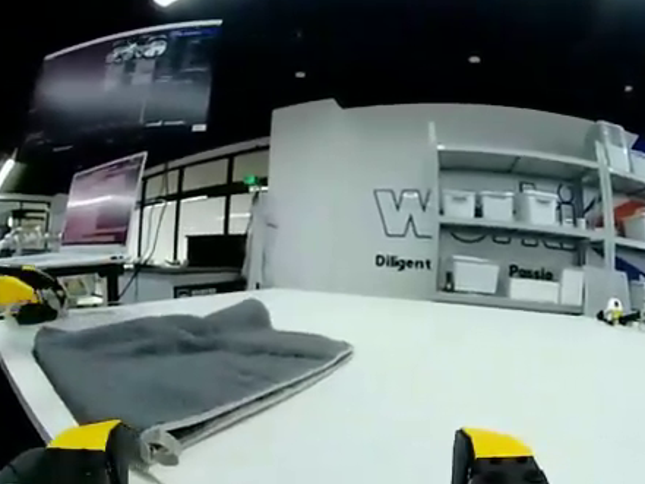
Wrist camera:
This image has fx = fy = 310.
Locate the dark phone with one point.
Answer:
not found
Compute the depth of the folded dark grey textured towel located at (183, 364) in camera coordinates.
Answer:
roughly 0.30 m
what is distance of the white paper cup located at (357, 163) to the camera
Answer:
white paper cup not visible
